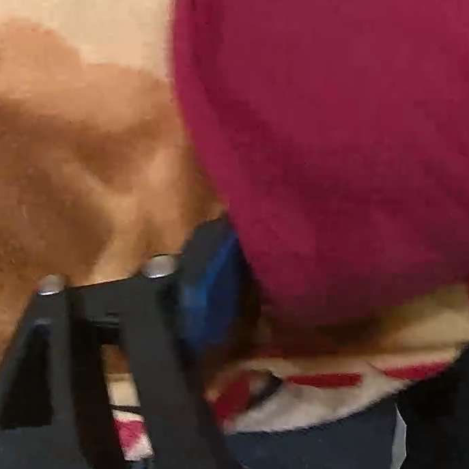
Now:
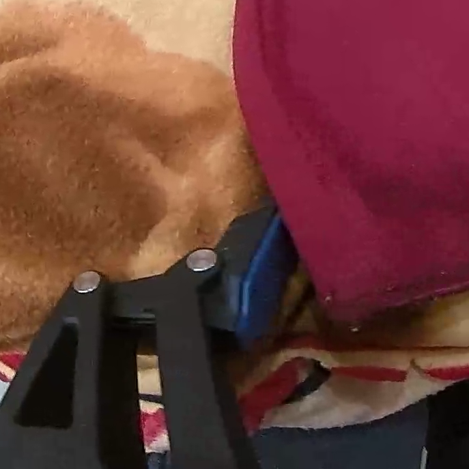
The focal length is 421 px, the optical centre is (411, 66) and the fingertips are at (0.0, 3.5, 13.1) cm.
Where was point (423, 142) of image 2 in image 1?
[375, 140]
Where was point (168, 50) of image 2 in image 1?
[103, 60]
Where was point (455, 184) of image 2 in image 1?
[410, 184]
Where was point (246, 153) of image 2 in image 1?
[190, 163]
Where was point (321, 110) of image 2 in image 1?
[264, 114]
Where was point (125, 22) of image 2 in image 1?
[59, 35]
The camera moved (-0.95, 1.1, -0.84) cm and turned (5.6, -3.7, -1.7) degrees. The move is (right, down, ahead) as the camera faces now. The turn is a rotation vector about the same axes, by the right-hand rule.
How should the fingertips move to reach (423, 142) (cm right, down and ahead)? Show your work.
In image 1: (375, 140)
Lens distortion: small
Corrected for the turn = (375, 140) rotated by (-5.6, 3.7, 1.7) degrees = (399, 182)
Shift in y = 182 - 142 = 40 px
Pixels from centre = 182 - 66 = 116 px
Depth = (focal length * move down - pixels from centre * move ahead) / shift = (421 * 1.1 - 116 * (-0.84)) / 40 = (463.1 - (-97.44)) / 40 = 560.54 / 40 = 14.0 cm
Right of the camera = (x - centre x) * depth / focal length = (423 - 411) * 14.0 / 421 = 0.4 cm
Down from the camera = (y - centre y) * depth / focal length = (142 - 66) * 14.0 / 421 = 2.5 cm
Offset = (right, down, depth) - fingertips = (0.4, 2.5, 14.0) - (0.0, 3.5, 13.1) = (0.4, -1.0, 0.9) cm
Between the fingers? maybe
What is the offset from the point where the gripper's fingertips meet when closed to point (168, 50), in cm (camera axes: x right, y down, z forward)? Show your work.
In image 1: (103, 60)
Lens distortion: noticeable, but triangulation still works here
Corrected for the turn = (103, 60) rotated by (-5.6, 3.7, 1.7) degrees = (142, 92)
Shift in y = 92 - 50 = 42 px
Pixels from centre = 92 - 66 = 26 px
Depth = (focal length * move down - pixels from centre * move ahead) / shift = (421 * 1.1 - 26 * (-0.84)) / 42 = (463.1 - (-21.84)) / 42 = 484.94 / 42 = 11.5 cm
Right of the camera: about -7.6 cm
Down from the camera: about -0.5 cm
Offset = (right, down, depth) - fingertips = (-7.6, -0.5, 11.5) - (0.0, 3.5, 13.1) = (-7.6, -4.0, -1.6) cm
Between the fingers? no
